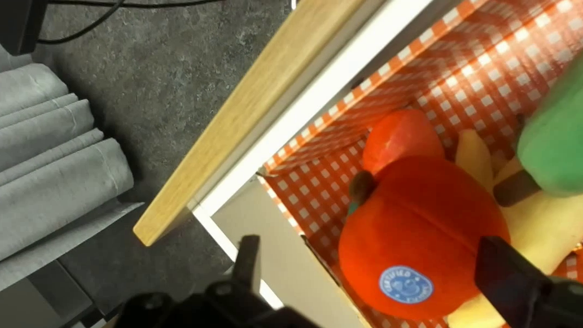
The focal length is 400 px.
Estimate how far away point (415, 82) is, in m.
0.201
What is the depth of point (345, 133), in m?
0.228
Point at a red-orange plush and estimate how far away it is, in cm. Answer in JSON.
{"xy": [427, 214], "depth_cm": 16.5}
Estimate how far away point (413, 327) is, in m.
0.246
